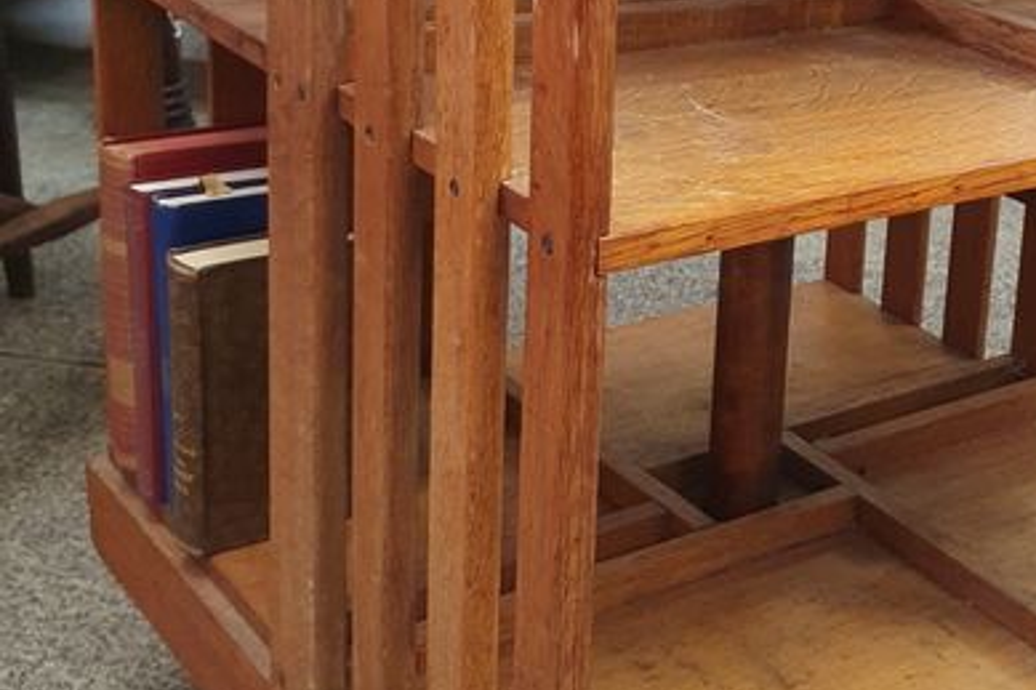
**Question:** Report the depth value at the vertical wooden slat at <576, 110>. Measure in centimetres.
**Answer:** 120.4 cm

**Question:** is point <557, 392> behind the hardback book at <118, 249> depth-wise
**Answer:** no

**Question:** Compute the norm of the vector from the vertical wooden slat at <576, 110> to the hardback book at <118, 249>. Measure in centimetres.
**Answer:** 48.2 cm

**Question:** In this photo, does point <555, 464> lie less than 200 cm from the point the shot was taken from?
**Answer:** yes

